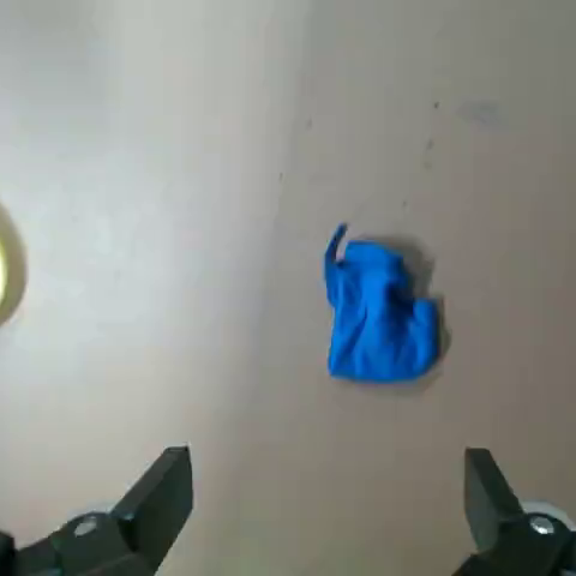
the blue cloth distance to camera = 469 millimeters
the blue cloth_width = 100 millimeters
